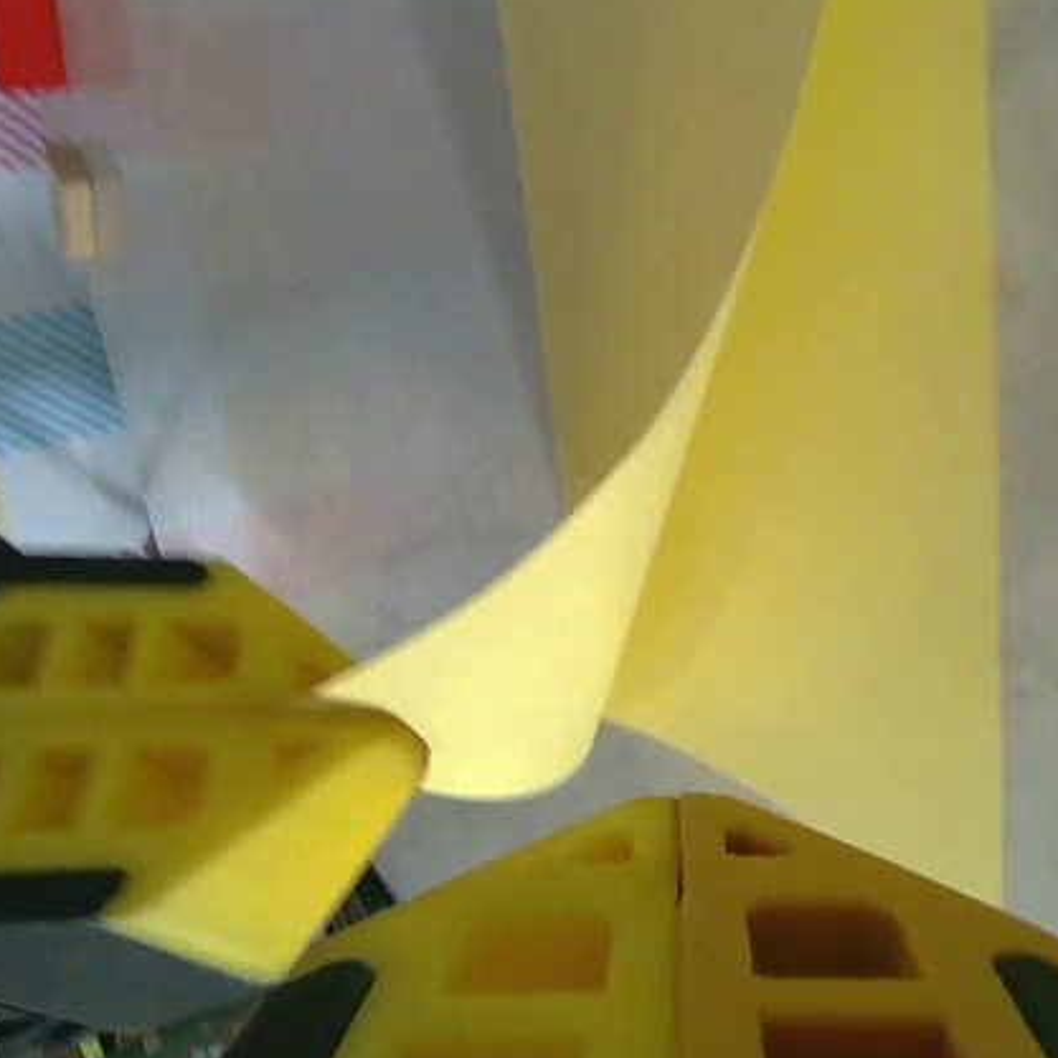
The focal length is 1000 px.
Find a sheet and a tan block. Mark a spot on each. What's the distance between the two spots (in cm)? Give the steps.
Sheet: pixel (881, 374), depth: about 12.7 cm
Tan block: pixel (79, 196), depth: about 50.2 cm
Gap in the image plane: about 35.0 cm
Depth gap = 50.2 - 12.7 = 37.5 cm
Straight-line distance = sqrt(gap in the image plane^2 + depth gap^2) = sqrt(35.0^2 + 37.5^2) = 51.3 cm
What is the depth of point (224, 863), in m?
0.116
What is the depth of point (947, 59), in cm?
10.7
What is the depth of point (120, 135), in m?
0.424
